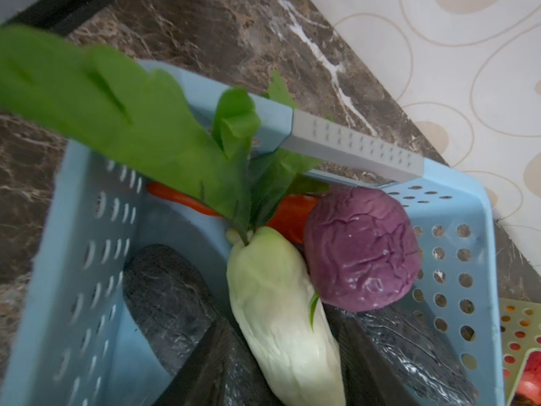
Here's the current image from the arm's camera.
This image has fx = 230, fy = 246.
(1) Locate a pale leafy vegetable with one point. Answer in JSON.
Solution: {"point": [277, 309]}
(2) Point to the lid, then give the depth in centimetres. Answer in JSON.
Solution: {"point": null, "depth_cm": null}
